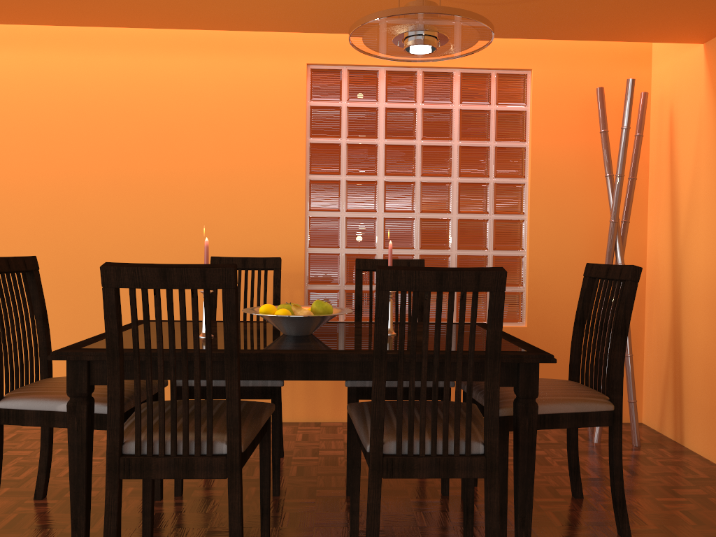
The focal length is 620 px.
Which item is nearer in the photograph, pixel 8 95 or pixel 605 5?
pixel 605 5

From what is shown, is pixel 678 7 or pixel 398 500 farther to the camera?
pixel 678 7

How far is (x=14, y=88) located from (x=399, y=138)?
1816 millimetres

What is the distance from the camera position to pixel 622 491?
182 centimetres

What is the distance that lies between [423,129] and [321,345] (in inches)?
64.8

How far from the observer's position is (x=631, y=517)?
6.44 feet

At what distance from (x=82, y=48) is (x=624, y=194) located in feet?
8.78

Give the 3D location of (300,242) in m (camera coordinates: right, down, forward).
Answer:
(-0.28, -0.12, 2.96)

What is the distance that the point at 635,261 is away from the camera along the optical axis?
3.04 metres

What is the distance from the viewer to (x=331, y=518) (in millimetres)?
1924

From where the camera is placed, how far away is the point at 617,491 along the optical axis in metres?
1.82

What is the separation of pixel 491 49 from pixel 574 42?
408 millimetres

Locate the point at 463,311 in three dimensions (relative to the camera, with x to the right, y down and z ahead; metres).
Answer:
(0.23, 0.09, 1.35)

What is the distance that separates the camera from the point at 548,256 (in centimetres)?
302

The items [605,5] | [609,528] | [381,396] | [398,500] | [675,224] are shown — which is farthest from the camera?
[675,224]

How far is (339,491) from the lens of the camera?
2136 millimetres

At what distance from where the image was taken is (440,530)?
6.07ft

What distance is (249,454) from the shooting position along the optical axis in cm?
150

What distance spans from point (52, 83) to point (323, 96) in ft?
4.14

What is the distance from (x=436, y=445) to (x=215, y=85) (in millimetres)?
2163

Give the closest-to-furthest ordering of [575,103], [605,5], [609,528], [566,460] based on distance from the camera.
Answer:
[609,528], [605,5], [566,460], [575,103]

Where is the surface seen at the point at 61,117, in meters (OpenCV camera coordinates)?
(-1.39, -0.71, 2.90)

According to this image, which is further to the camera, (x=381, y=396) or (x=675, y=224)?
(x=675, y=224)
